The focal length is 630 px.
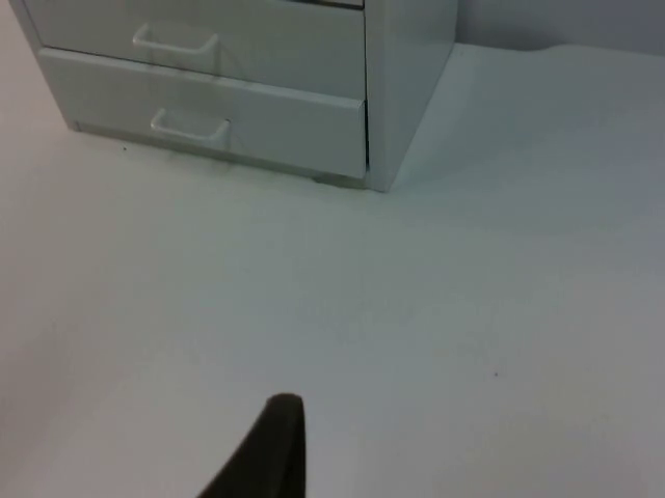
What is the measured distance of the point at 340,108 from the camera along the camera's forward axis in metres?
0.51

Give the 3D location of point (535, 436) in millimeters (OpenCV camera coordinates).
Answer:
(132, 110, 413)

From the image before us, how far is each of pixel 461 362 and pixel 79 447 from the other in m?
0.27

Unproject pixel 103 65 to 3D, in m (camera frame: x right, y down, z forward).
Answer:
(-0.201, -0.178, 0.565)

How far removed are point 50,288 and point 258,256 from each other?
0.560 ft

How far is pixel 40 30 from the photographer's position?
57.0cm

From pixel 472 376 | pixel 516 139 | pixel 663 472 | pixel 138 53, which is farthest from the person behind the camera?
pixel 516 139

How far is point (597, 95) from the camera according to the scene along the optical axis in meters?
0.64

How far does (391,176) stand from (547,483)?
0.945ft

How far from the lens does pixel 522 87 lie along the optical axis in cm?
66.1

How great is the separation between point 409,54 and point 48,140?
378 mm

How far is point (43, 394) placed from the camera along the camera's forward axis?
0.46 meters

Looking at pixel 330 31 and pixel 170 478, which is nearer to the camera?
pixel 170 478

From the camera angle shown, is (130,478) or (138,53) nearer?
(130,478)

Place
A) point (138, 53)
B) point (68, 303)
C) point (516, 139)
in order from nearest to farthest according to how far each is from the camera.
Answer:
point (68, 303) → point (138, 53) → point (516, 139)

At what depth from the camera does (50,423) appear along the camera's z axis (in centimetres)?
44.2

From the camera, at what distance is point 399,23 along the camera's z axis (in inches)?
18.98

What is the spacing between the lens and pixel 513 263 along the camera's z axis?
0.51 meters

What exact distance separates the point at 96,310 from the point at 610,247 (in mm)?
413

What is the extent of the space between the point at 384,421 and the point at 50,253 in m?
0.33

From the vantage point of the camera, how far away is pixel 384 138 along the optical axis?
526 millimetres

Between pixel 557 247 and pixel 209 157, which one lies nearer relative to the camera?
pixel 557 247

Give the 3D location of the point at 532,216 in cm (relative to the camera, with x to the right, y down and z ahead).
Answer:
(17.1, -4.3, 54.1)
